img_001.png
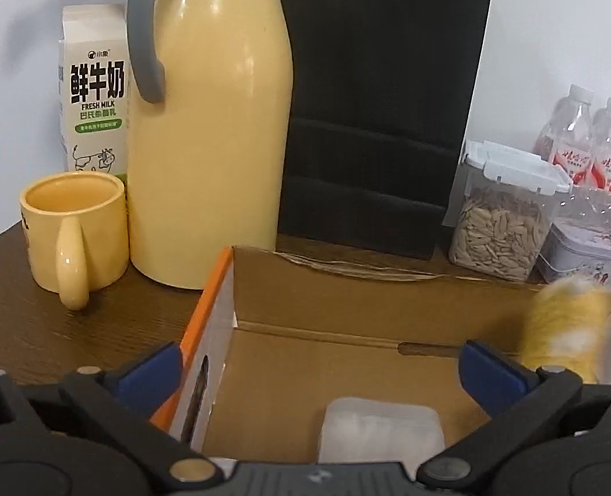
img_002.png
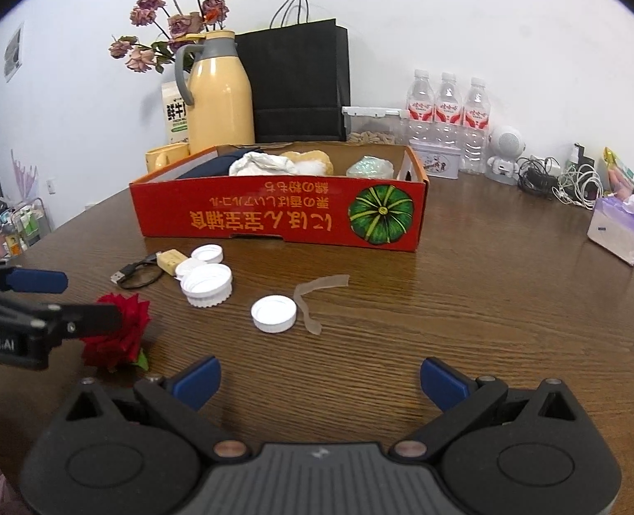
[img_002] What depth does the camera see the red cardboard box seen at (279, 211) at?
290 mm.
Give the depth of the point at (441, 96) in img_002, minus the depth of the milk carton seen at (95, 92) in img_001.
190 mm.
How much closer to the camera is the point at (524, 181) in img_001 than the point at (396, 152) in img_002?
61 mm.
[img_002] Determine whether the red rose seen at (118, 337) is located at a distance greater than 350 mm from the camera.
No.
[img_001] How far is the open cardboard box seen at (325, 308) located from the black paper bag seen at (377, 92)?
225 mm.
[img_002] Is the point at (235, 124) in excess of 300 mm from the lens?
Yes.
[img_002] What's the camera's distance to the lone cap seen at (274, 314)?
198 mm.
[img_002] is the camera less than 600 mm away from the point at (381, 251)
Yes.
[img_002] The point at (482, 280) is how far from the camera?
243 mm.
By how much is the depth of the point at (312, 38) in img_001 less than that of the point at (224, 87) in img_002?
104 mm.
